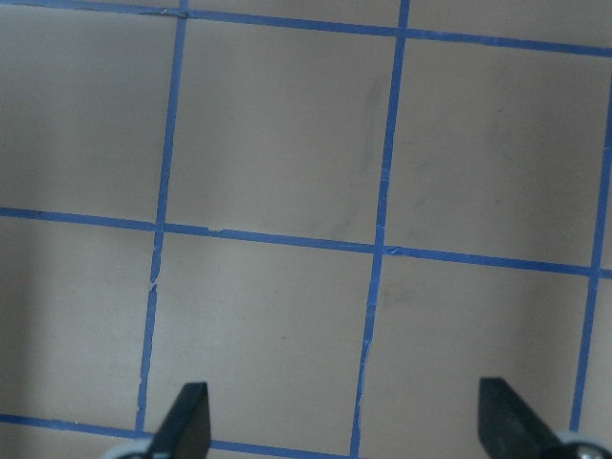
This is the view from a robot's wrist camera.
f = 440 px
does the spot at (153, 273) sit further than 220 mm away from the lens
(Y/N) Y
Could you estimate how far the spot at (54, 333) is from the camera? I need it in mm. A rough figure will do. 499 mm
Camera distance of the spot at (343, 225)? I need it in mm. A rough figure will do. 486 mm
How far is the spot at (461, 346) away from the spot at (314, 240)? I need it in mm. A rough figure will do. 198 mm
